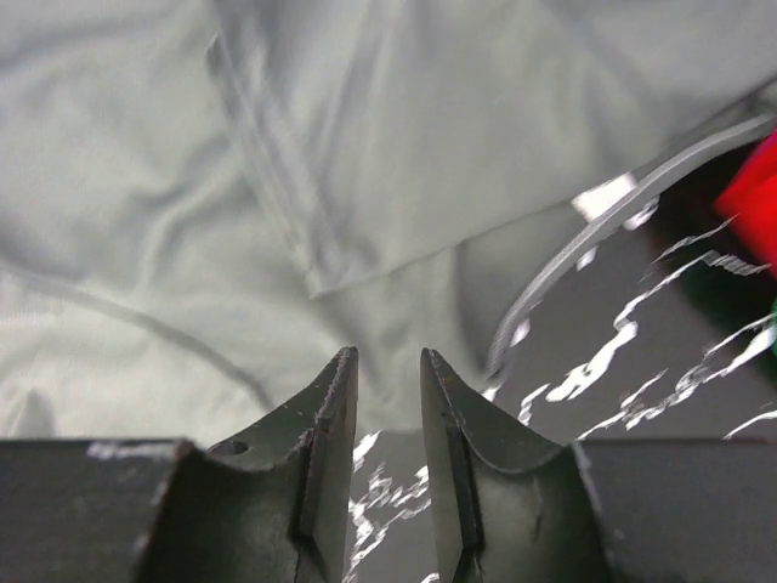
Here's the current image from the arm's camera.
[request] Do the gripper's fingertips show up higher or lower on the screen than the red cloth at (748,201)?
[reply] Lower.
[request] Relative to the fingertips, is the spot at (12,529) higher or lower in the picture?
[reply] Lower.
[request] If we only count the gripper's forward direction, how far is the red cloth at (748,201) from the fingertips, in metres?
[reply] ~0.05 metres.
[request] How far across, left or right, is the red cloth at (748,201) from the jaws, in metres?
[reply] 0.13 metres to the right.
